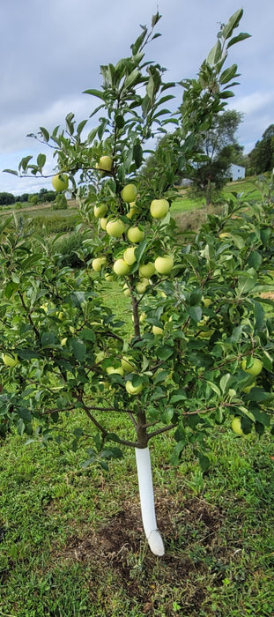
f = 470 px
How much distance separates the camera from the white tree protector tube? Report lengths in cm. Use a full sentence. In this image, the depth of the white tree protector tube is roughly 237 cm.
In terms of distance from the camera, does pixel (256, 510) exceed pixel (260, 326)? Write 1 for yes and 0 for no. 1
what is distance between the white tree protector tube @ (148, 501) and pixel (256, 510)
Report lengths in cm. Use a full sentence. A string stretched from the white tree protector tube @ (148, 501) to pixel (256, 510) would measure 71 cm.
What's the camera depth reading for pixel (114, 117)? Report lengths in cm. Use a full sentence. The camera sees pixel (114, 117) at a depth of 162 cm.
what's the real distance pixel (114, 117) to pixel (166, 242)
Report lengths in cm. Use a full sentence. A string stretched from pixel (114, 117) to pixel (166, 242) would measure 47 cm.
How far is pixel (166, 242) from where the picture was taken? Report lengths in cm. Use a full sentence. The camera sees pixel (166, 242) at a depth of 175 cm.
